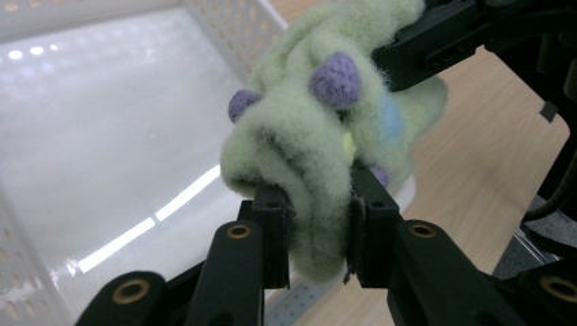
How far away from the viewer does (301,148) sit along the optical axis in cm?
7.9

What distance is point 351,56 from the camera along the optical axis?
0.338ft

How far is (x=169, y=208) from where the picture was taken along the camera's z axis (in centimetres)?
21.2

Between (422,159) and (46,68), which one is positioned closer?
(46,68)

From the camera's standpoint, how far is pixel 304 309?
132 millimetres

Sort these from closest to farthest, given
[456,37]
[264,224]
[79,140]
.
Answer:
[264,224], [456,37], [79,140]

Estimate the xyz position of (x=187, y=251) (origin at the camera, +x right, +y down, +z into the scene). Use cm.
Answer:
(-6.9, 6.2, 20.4)

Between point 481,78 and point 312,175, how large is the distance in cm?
45.9

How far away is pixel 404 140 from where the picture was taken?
0.12 meters

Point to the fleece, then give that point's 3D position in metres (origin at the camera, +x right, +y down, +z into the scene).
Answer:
(309, 136), at (0.006, -0.007, 0.078)

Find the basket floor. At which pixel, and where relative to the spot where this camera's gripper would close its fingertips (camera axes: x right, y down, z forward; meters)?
[102,136], offset (-0.148, -0.026, 0.106)

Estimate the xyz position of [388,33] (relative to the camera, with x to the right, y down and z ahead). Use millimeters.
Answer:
(39, -49, 111)

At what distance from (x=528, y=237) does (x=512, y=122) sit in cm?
104.7

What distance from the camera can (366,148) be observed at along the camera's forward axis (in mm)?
104

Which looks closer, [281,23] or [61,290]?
[61,290]

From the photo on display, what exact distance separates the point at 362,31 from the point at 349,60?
23mm

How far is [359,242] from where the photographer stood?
0.07 metres

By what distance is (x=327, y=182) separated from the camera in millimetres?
81

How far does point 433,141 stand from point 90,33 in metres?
0.36
